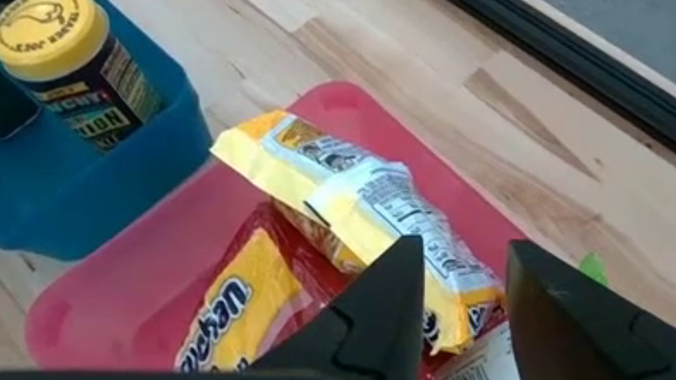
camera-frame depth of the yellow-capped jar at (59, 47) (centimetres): 26.6
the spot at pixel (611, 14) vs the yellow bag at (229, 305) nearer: yellow bag at (229, 305)
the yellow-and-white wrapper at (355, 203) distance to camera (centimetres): 19.8
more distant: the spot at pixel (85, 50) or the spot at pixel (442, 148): spot at pixel (442, 148)
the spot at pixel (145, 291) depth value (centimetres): 30.7
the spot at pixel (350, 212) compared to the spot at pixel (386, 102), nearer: spot at pixel (350, 212)
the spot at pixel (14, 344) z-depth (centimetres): 32.9
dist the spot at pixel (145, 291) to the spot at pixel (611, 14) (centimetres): 147.3
